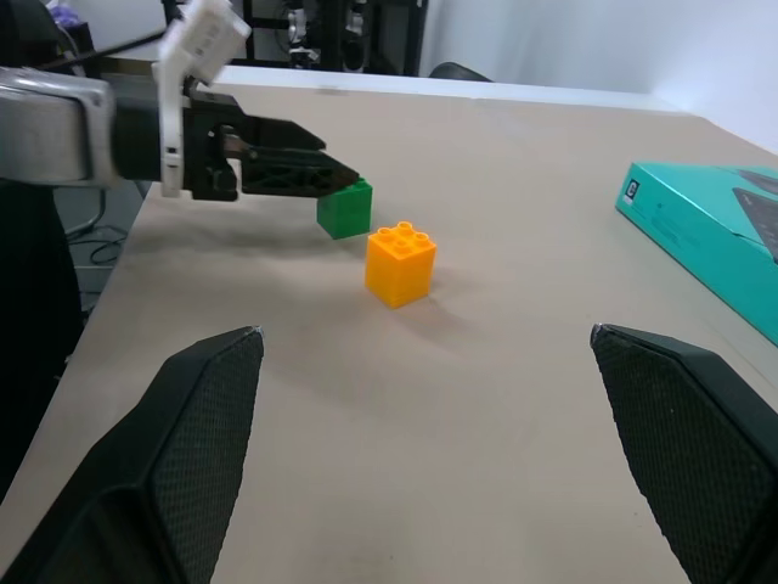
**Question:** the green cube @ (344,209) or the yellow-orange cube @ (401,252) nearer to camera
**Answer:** The yellow-orange cube

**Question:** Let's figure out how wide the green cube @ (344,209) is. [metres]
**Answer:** 0.038 metres

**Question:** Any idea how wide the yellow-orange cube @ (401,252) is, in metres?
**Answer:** 0.040 metres

